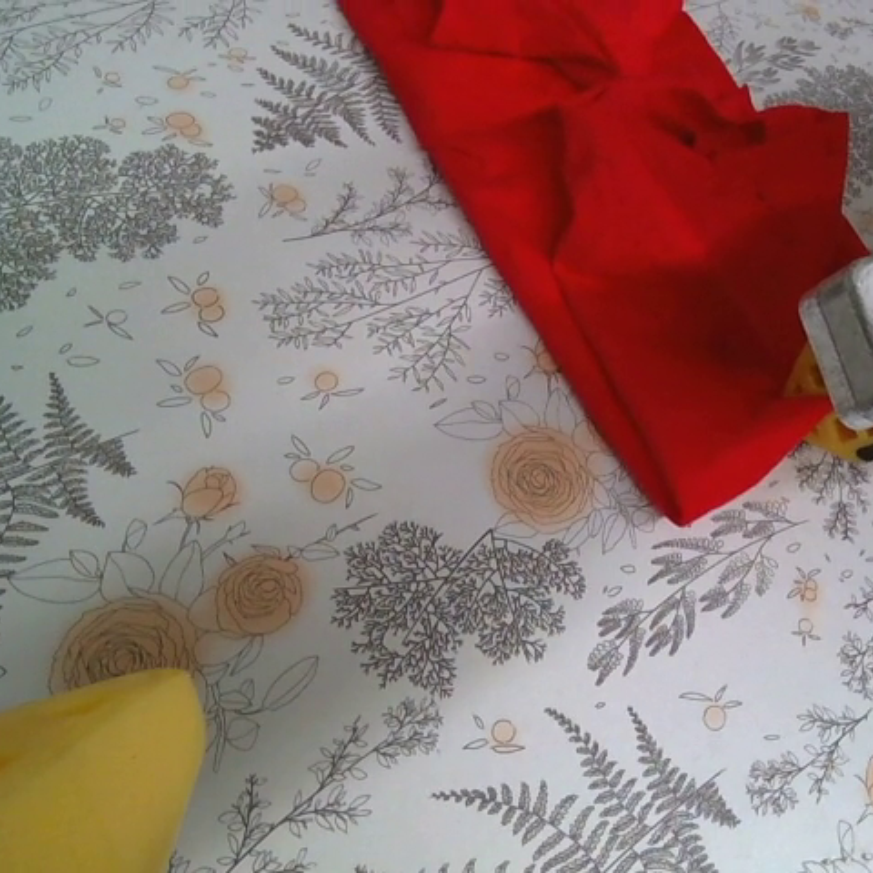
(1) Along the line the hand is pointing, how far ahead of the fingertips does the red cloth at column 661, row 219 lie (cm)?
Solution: Around 24.9 cm
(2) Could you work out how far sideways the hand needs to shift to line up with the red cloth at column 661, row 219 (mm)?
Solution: 50 mm to the right
